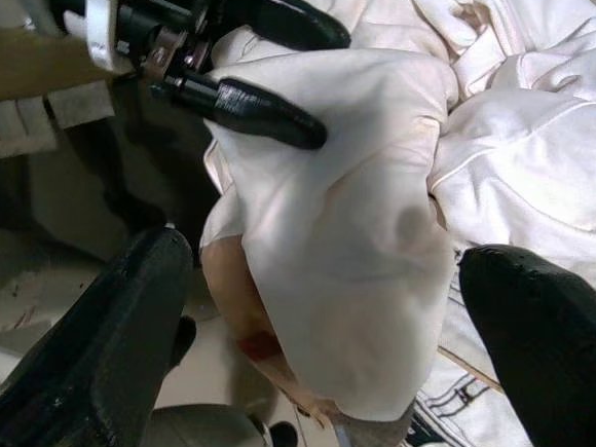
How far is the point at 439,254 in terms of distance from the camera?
0.585 ft

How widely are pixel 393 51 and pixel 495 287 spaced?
144 mm

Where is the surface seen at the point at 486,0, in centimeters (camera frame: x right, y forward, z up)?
(9.7, 21.0, 11.5)

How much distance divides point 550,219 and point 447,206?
4.4cm

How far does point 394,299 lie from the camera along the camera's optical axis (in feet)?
0.58

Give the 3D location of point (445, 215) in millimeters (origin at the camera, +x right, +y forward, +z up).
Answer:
(65, 184, 4)

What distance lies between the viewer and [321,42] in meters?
0.21

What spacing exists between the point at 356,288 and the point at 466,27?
146 mm

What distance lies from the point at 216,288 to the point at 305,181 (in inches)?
3.34

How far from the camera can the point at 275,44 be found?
0.22m

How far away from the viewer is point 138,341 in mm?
71

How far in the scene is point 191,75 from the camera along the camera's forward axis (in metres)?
0.18

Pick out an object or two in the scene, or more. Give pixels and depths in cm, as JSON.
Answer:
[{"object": "hanging white garment", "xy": [346, 244], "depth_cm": 18.5}]

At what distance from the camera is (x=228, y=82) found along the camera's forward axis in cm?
18.1

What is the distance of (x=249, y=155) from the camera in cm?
20.8
